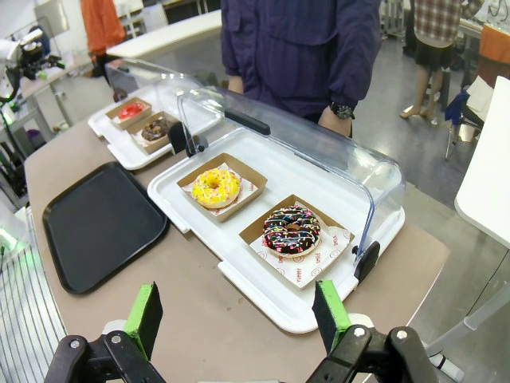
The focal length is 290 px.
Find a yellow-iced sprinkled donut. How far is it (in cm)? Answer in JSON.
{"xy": [217, 187], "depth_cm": 55.8}
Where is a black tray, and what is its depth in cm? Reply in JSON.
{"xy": [103, 221], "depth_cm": 57.4}
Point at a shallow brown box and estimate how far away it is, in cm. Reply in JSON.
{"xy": [249, 173], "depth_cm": 58.9}
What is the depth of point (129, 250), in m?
0.51
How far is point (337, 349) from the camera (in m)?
0.09
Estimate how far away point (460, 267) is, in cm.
122.2
